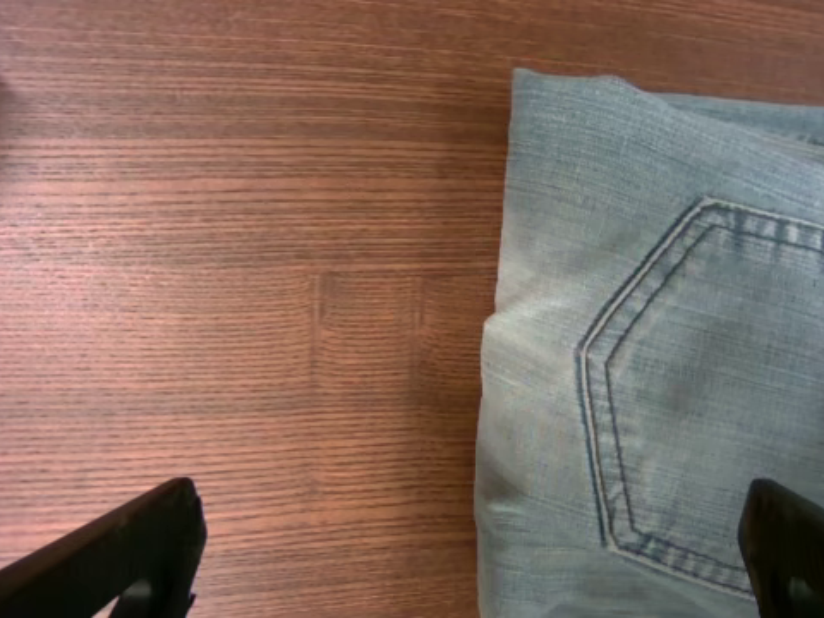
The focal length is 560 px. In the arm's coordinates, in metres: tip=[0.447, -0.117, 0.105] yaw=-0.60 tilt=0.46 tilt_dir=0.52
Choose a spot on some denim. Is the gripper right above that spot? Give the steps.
Denim: at (756, 325)
Going straight down, the gripper lands at: (408, 386)
Error right in the image ≈ 0.112 m
Error up in the image ≈ 0.026 m
Image right, in the arm's axes = (cos(yaw), sin(yaw)) = (cos(-0.60), sin(-0.60)) = (0.825, -0.565)
Image up, in the arm's axes = (-sin(yaw), cos(yaw)) = (0.565, 0.825)
Move = error right × image right + error up × image up = 0.112 × (0.825, -0.565) + 0.026 × (0.565, 0.825) = (0.107, -0.042) m
Goal = tip + move = (0.447, -0.117) + (0.107, -0.042) = (0.554, -0.159) m
Length of the move = √(0.107² + (-0.042)²) = 0.115 m
Lined up (within 0.02 m)? 0.115 ≥ 0.02, so no
